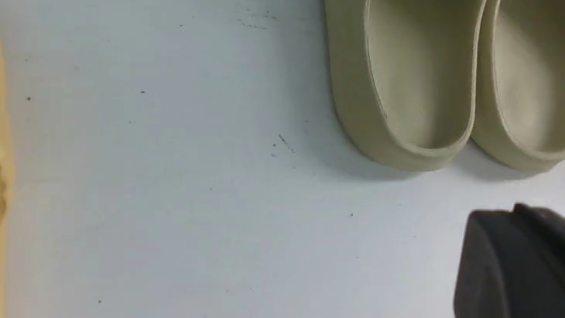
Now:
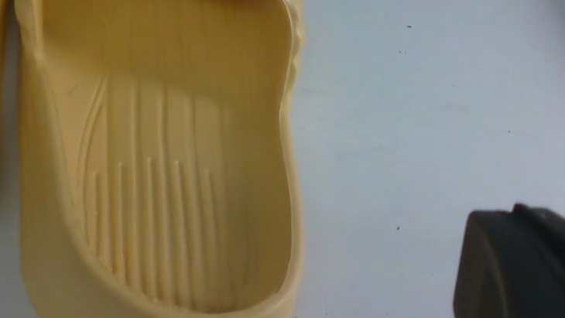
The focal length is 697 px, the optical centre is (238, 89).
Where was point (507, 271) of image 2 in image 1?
on the gripper
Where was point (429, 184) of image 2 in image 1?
[132, 253]
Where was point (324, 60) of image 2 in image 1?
[58, 142]
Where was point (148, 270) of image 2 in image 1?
out of view
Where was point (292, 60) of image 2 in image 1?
[1, 197]
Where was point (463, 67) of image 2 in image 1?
[183, 127]
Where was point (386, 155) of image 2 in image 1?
[100, 232]
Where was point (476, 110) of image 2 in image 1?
[186, 171]
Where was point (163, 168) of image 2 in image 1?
out of view
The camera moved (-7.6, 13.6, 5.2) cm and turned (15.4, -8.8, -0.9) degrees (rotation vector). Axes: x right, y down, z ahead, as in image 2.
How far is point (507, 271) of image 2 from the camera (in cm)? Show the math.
In image 1: it moves with the camera, so can't triangulate
Depth by eye ≈ 9.6 cm
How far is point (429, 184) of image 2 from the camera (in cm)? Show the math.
In image 1: (132, 253)
Lens distortion: small
Without the rotation = (132, 253) rotated by (-15.4, 8.8, 0.9) degrees = (231, 465)
Disparity in y = 465 − 184 = 281 px
Pixels from centre = 465 − 89 = 376 px
Depth = (focal length × move down − pixels from centre × move ahead) / disparity = (697 × 13.6 − 376 × 5.2) / 281 = (9479.2 − 1955.2) / 281 = 7524 / 281 = 26.8 cm
